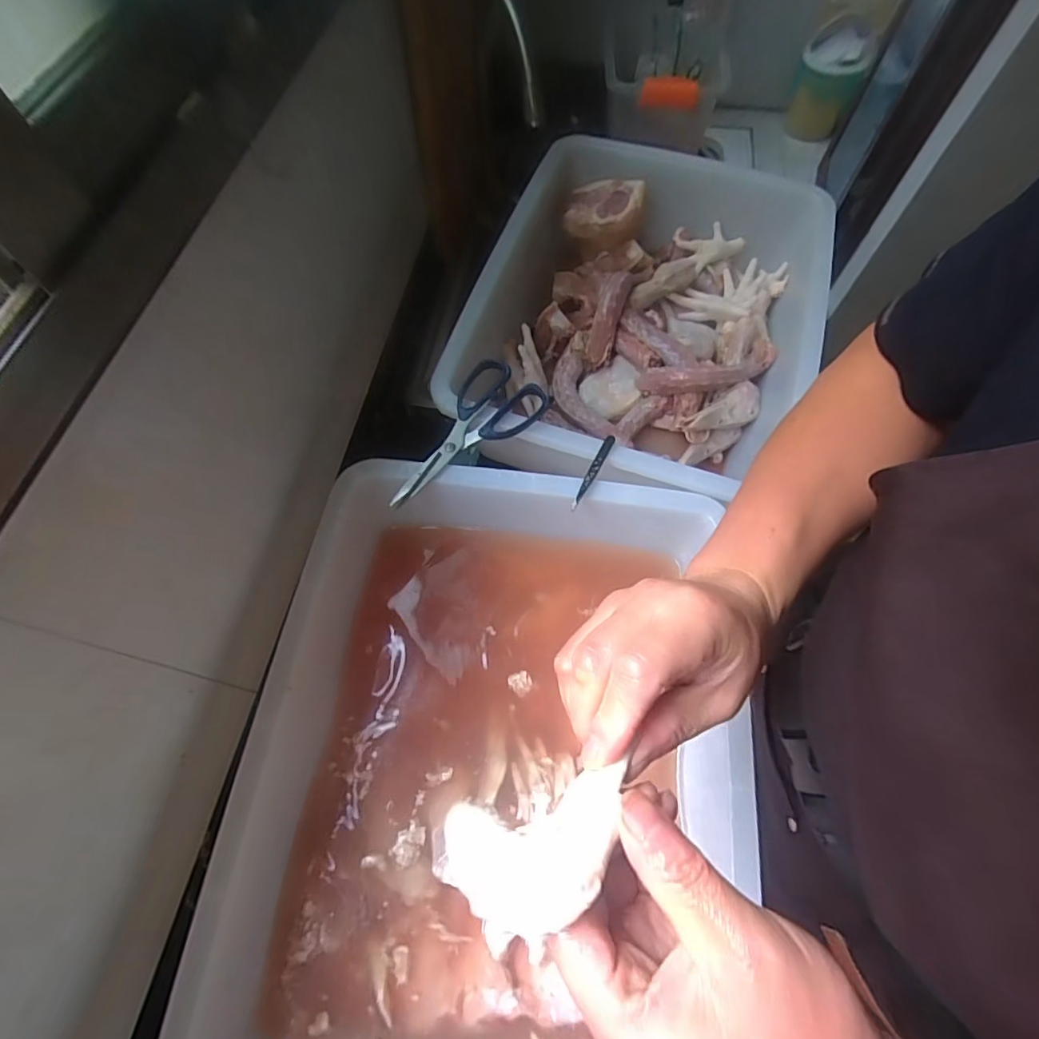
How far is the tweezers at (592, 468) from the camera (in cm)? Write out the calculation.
Opposite edges: (612, 435), (572, 508)
True span across the line of sight ≈ 8.2 cm
Span in the image = √((612 - 572)² + (508 - 435)²) = 83 px
Focal length ≈ 530 px
Depth = focal length × true span / span in the image = 530 × 8.2 / 83 = 52.4 cm
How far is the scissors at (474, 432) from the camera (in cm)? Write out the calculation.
Opposite edges: (493, 359), (396, 507)
True span across the line of sight ≈ 17.7 cm
Span in the image = √((493 - 396)² + (507 - 359)²) = 177 px
Depth = focal length × true span / span in the image = 530 × 17.7 / 177 = 53.0 cm
